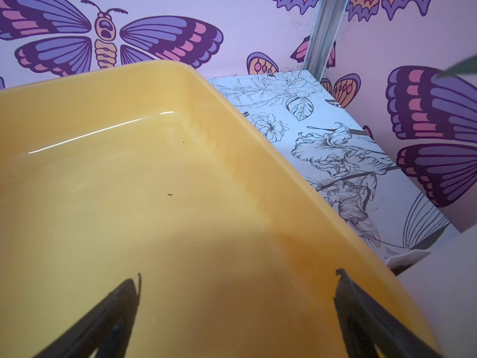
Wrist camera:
**What lateral offset separates the yellow tray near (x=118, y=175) from the gripper's fingertips?**
13.1 cm to the left

**Tell me how much farther the gripper must advance to line up with the yellow tray.**
approx. 13.5 cm

